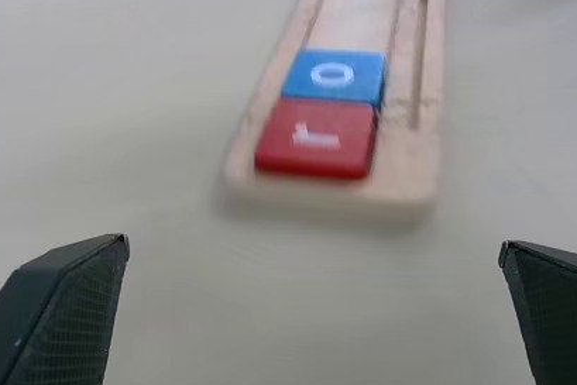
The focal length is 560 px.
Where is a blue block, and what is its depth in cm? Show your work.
Location: (322, 75)
Edges: (291, 69), (383, 82)
Size in pixels = √((383 - 291)² + (82 - 69)²) = 93 px
Physical size ≈ 2.9 cm
Depth = focal length · physical size / size in pixels = 560 · 2.9 / 93 = 17.5 cm
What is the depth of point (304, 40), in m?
0.199
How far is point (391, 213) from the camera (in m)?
0.138
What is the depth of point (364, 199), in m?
0.137
